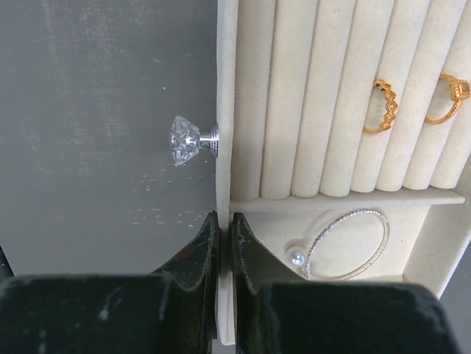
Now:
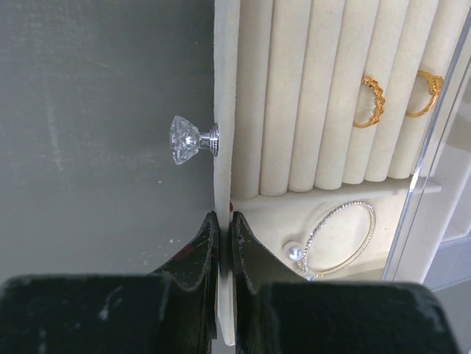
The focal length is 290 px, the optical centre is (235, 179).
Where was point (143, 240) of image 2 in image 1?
[146, 160]
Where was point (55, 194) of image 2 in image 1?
[50, 90]
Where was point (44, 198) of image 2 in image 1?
[38, 94]
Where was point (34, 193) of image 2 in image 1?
[27, 87]
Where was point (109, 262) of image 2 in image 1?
[108, 183]
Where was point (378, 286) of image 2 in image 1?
on the gripper
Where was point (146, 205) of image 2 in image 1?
[149, 116]
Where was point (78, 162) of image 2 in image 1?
[74, 53]
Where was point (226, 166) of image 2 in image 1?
moved
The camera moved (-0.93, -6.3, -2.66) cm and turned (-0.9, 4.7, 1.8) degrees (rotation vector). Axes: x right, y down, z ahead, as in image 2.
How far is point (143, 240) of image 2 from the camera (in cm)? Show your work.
Same point in image 1: (146, 160)
Lens distortion: small
With the camera's turn undone = (146, 160) rotated by (0.9, -4.7, -1.8) degrees = (118, 158)
Disparity in y = 158 - 240 = -82 px
Pixels from centre = 158 - 179 = -21 px
Depth = (focal length × move down - pixels from centre × move ahead) / disparity = (290 × (-6.3) - (-21) × (-2.66)) / (-82) = (-1827 - 55.86) / (-82) = -1882.86 / (-82) = 23.0 cm
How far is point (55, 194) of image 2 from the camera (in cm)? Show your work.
Same point in image 1: (50, 90)
Lens distortion: small
With the camera's turn undone = (50, 90) rotated by (0.9, -4.7, -1.8) degrees = (11, 86)
Disparity in y = 86 - 194 = -108 px
Pixels from centre = 86 - 179 = -93 px
Depth = (focal length × move down - pixels from centre × move ahead) / disparity = (290 × (-6.3) - (-93) × (-2.66)) / (-108) = (-1827 - 247.38) / (-108) = -2074.38 / (-108) = 19.2 cm
